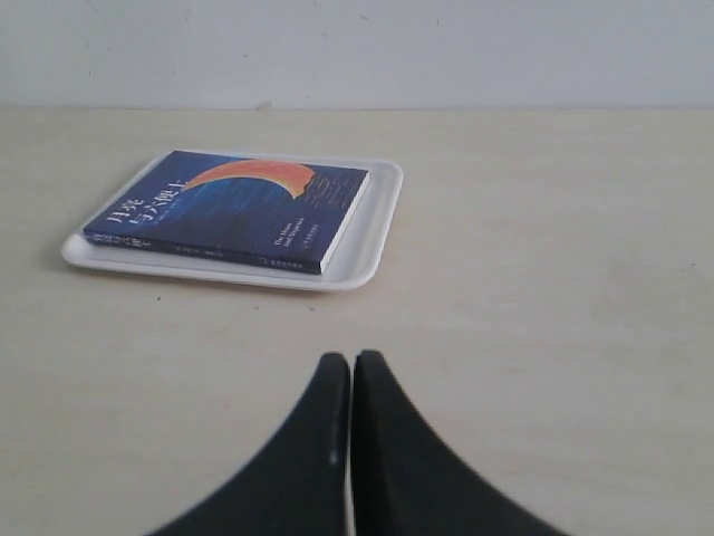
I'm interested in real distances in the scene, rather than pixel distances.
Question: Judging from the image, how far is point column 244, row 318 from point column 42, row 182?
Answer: Approximately 0.323 metres

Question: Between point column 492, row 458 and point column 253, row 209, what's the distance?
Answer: Approximately 0.280 metres

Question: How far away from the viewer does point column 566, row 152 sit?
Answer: Approximately 0.548 metres

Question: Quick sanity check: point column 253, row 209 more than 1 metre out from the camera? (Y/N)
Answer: N

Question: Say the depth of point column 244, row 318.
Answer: Approximately 0.385 metres

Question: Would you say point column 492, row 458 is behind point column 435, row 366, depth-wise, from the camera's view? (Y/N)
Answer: N

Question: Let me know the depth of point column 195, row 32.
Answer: Approximately 0.642 metres

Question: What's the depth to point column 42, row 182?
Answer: Approximately 0.566 metres

